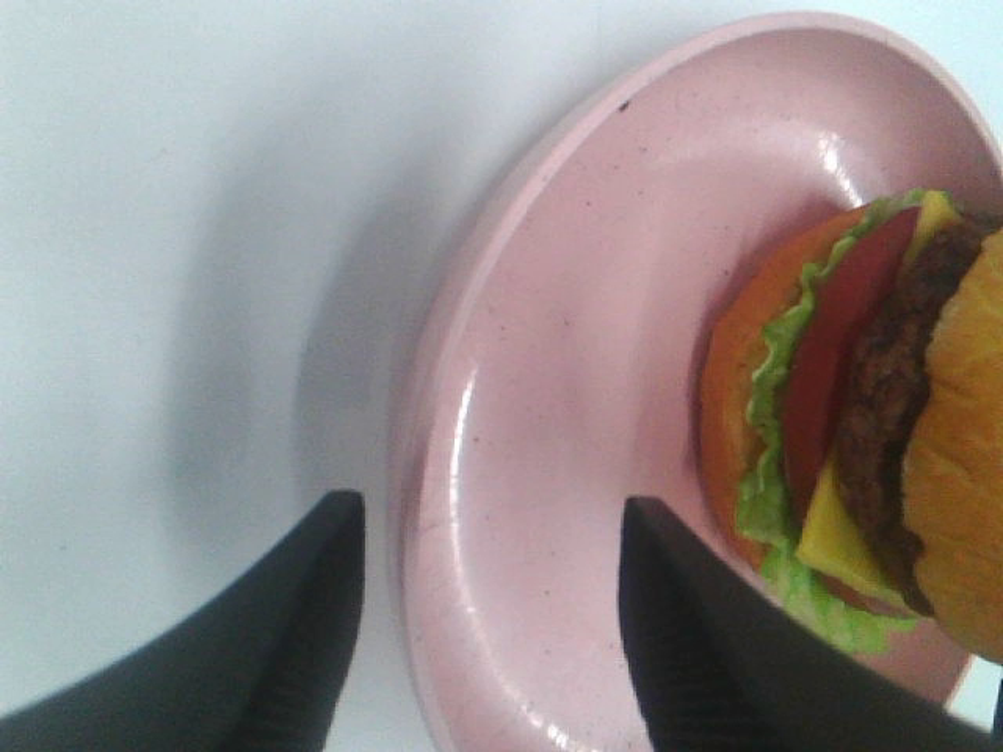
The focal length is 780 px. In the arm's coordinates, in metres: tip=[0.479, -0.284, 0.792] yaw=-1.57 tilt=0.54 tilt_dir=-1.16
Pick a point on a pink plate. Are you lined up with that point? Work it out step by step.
Pink plate: at (533, 469)
Going straight down, the gripper lands at: (425, 495)
Gap right in the picture ~ 0.025 m
Gap up in the picture ~ 0.001 m
Picture right, in the arm's axes = (cos(yaw), sin(yaw)) = (cos(-1.57), sin(-1.57)) = (0.001, -1.000)
Picture up, in the arm's axes = (-sin(yaw), cos(yaw)) = (1.000, 0.001)
Move = gap right * picture right + gap up * picture up = 0.025 * (0.001, -1.000) + 0.001 * (1.000, 0.001) = (0.001, -0.025) m
Goal = tip + move = (0.479, -0.284) + (0.001, -0.025) = (0.480, -0.309) m
Distance to move = sqrt(0.001**2 + (-0.025)**2) = 0.025 m
Lined up (within 0.02 m)? 0.025 >= 0.02, so no
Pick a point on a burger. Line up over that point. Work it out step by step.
Burger: at (878, 425)
Going straight down, the gripper lands at: (425, 495)
Gap right in the picture ~ 0.082 m
Gap up in the picture ~ 0.012 m
Picture right, in the arm's axes = (cos(yaw), sin(yaw)) = (cos(-1.57), sin(-1.57)) = (0.001, -1.000)
Picture up, in the arm's axes = (-sin(yaw), cos(yaw)) = (1.000, 0.001)
Move = gap right * picture right + gap up * picture up = 0.082 * (0.001, -1.000) + 0.012 * (1.000, 0.001) = (0.012, -0.082) m
Goal = tip + move = (0.479, -0.284) + (0.012, -0.082) = (0.491, -0.366) m
Distance to move = sqrt(0.012**2 + (-0.082)**2) = 0.083 m
Lined up to begin with (within 0.02 m)? 0.083 >= 0.02, so no
